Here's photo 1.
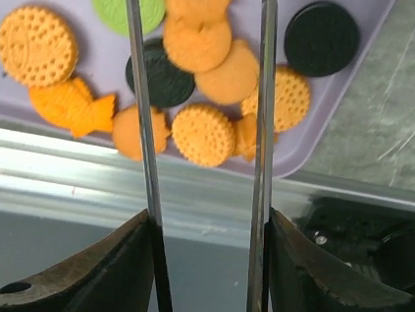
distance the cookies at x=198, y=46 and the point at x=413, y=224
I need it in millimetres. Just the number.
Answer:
247
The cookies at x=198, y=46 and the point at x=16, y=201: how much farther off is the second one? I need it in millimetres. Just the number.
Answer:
110
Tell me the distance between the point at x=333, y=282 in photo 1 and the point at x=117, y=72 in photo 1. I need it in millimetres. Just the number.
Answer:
222
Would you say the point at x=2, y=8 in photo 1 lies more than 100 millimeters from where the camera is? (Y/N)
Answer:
Y
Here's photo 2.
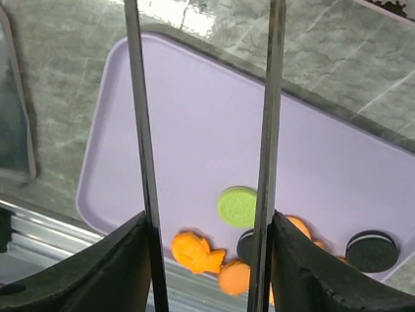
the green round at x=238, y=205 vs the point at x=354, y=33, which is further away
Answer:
green round at x=238, y=205
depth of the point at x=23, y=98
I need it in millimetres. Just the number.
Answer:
344
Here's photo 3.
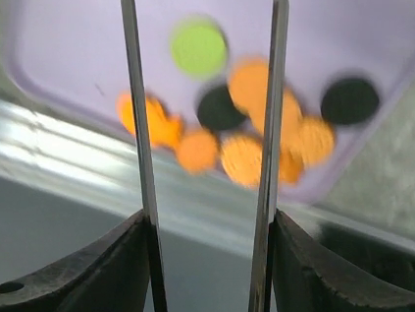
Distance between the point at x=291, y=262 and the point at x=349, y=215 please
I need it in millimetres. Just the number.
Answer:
315
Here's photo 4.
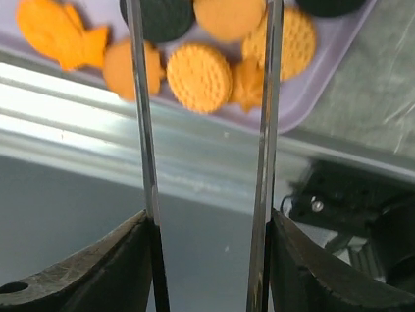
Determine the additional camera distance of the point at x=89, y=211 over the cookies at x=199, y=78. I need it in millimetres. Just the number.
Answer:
121
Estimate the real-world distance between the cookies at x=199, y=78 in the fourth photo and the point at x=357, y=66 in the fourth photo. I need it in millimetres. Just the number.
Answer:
110
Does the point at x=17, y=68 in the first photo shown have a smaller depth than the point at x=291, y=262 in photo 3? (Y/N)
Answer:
N
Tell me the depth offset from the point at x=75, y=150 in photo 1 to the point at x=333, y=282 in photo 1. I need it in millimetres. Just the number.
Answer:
-232
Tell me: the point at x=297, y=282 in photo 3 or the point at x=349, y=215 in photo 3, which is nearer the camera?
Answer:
point at x=297, y=282 in photo 3
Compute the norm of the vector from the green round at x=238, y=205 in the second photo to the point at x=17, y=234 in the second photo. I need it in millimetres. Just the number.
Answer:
276
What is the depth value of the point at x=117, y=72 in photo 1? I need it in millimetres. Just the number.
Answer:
265
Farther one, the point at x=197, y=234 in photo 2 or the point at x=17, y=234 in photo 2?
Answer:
point at x=17, y=234 in photo 2
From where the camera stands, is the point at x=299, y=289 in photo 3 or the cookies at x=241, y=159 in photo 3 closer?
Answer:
point at x=299, y=289 in photo 3
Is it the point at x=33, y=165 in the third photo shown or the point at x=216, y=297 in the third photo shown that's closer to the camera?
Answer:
point at x=33, y=165 in the third photo shown
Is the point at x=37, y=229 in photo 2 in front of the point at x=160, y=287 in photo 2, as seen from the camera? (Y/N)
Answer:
N
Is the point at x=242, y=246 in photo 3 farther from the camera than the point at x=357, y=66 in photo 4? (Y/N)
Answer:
Y
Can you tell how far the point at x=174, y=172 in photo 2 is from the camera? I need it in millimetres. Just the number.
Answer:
354
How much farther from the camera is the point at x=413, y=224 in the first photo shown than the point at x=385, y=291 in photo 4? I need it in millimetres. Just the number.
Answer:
262
